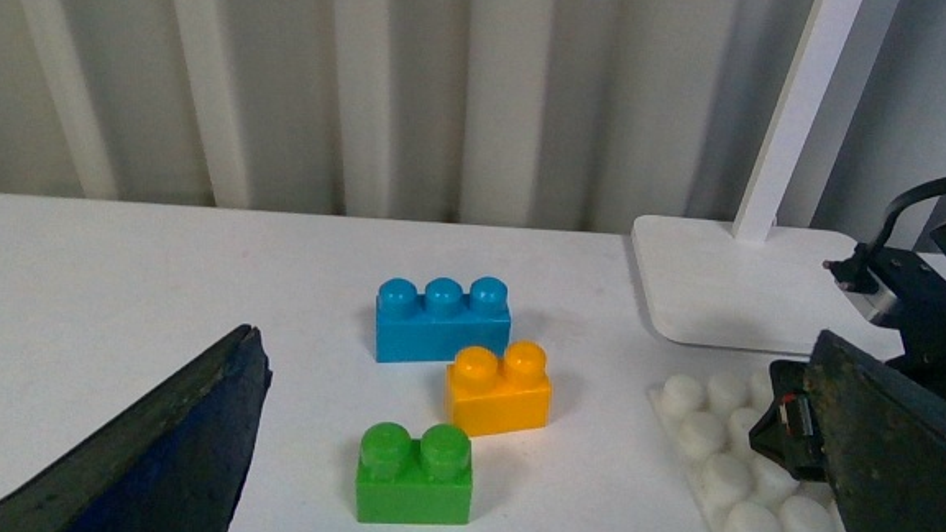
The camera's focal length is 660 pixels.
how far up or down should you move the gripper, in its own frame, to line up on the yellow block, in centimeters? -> 22.9 down
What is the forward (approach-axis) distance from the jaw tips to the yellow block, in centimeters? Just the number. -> 23.0
